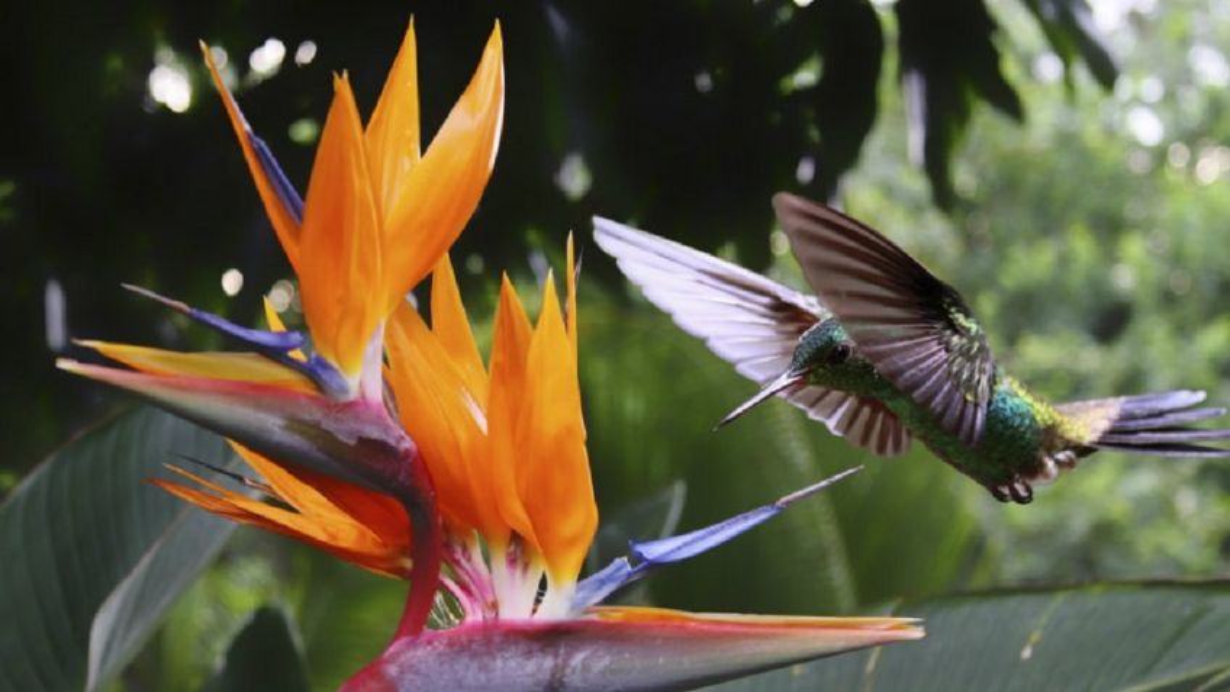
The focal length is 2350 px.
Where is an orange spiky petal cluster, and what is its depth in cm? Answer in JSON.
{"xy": [379, 198], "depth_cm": 73.9}
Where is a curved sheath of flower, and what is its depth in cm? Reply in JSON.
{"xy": [277, 422], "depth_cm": 70.5}
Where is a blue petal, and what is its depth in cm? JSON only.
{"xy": [683, 544], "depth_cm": 74.0}
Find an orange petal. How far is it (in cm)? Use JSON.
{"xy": [554, 449], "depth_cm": 74.1}
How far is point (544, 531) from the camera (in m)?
0.76
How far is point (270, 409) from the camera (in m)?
0.70
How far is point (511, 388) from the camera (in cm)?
75.2
